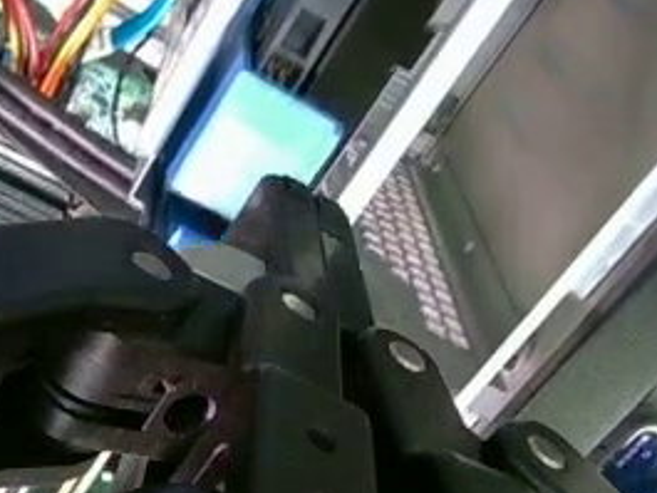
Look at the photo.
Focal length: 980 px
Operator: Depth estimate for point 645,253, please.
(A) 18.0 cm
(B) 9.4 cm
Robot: A
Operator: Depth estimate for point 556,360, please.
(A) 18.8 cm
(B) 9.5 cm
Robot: A
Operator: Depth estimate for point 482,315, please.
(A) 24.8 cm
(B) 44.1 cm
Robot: A
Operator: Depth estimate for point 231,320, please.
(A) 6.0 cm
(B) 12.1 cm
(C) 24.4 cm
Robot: B
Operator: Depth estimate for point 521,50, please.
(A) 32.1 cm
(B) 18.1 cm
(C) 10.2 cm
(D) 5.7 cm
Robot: A
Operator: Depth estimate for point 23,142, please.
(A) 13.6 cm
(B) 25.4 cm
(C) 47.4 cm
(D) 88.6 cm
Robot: B
